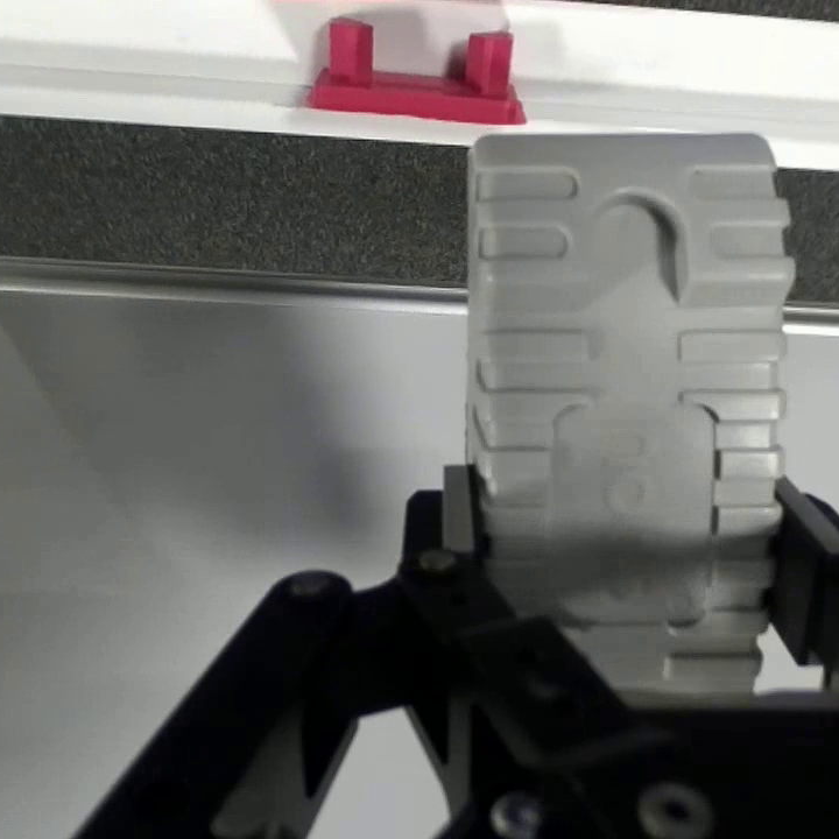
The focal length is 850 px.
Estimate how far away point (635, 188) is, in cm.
14.2
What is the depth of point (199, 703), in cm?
9.5
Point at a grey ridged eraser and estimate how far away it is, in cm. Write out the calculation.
Pixel: (632, 350)
Opposite edges: (466, 411), (782, 415)
Span in pixels = √((782 - 466)² + (415 - 411)²) = 316 px
Physical span ≈ 5.4 cm
Distance from the camera = focal length · physical span / span in pixels = 850 · 5.4 / 316 = 14.5 cm
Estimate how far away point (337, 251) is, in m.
1.694
